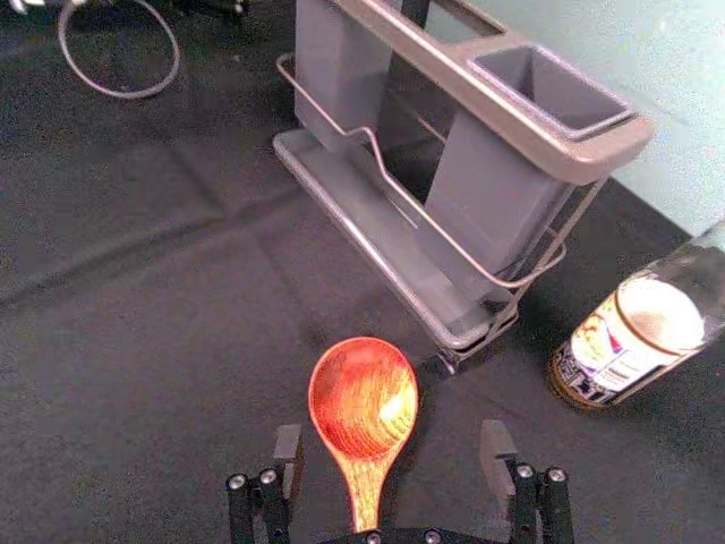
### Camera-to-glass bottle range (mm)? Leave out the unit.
210

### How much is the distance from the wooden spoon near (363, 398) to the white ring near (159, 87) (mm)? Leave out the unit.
307

